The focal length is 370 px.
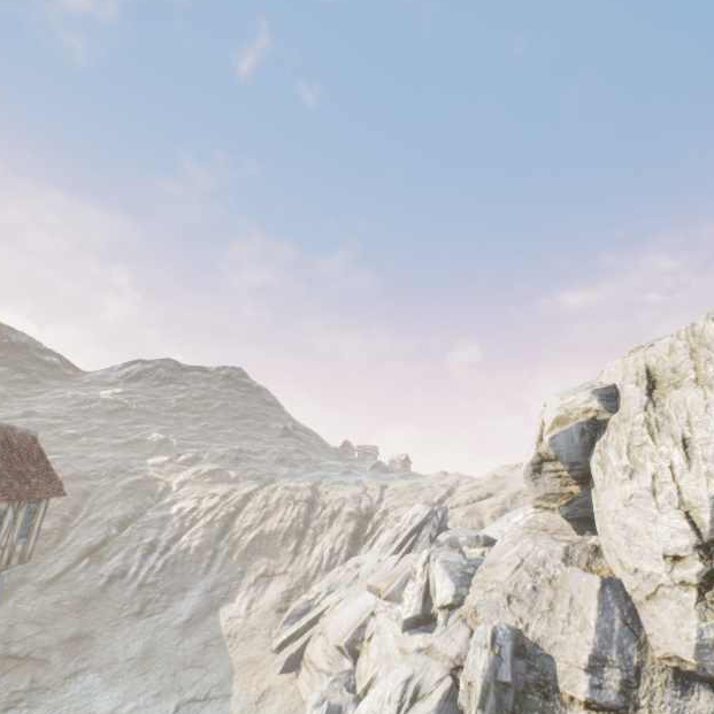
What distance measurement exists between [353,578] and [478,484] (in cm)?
3243

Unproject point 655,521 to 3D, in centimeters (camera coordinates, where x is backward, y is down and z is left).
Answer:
(-1518, 687, -1242)

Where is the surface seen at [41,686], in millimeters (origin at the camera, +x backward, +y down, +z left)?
(-22686, 20632, 19644)

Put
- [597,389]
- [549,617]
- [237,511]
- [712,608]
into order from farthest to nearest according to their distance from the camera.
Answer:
[237,511]
[597,389]
[549,617]
[712,608]

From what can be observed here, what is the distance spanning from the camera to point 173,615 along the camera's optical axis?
100 feet

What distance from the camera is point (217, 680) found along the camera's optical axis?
24592 mm

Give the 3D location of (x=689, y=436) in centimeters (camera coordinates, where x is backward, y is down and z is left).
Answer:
(-1521, 333, -1379)

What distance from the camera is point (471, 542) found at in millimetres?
27316

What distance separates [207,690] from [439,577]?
16829 millimetres

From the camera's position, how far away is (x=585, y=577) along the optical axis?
17993 mm

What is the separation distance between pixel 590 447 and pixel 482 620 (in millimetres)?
11523

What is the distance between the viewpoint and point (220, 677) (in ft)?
81.3

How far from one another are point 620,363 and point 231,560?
39097 mm

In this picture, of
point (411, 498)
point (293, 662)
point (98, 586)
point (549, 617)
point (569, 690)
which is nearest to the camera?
point (569, 690)

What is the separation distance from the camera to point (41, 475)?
18.1 meters

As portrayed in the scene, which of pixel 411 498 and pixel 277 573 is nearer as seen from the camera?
pixel 277 573

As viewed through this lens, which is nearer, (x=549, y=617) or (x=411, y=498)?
(x=549, y=617)

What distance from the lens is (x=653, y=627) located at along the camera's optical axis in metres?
14.8

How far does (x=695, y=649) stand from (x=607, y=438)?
9.96 m

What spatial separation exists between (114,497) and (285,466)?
31.7m

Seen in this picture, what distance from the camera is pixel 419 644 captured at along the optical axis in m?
21.3

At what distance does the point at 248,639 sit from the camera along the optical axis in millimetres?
28493

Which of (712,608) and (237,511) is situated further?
(237,511)
